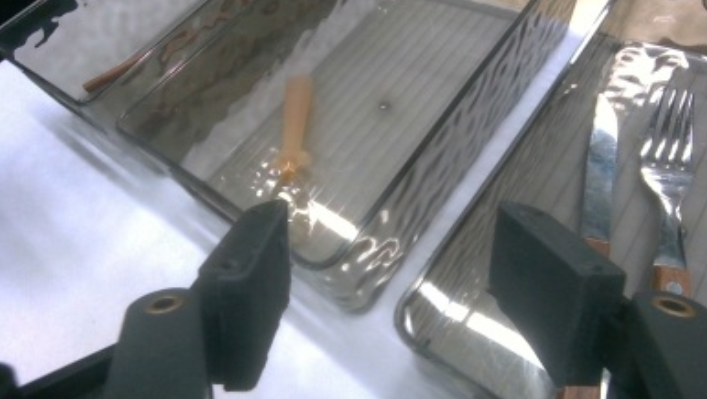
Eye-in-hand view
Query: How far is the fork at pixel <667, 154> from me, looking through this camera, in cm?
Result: 22 centimeters.
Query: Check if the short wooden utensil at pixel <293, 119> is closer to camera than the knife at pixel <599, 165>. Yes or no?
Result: No.
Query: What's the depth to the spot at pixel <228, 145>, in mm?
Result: 281 millimeters.
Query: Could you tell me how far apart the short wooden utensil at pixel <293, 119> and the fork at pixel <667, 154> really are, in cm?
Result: 22 centimeters.
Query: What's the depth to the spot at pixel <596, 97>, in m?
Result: 0.25 meters.
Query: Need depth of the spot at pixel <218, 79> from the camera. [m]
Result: 0.25 meters.
